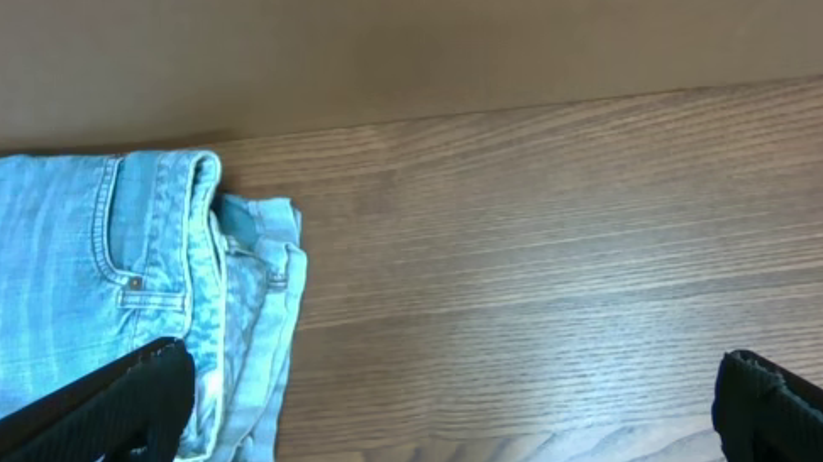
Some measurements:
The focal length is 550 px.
* **sideways alignment to the denim at pixel (95, 256):** Left 26.3 cm
* **the denim at pixel (95, 256) ahead of fingertips along the gripper's pointing direction:** 25.9 cm
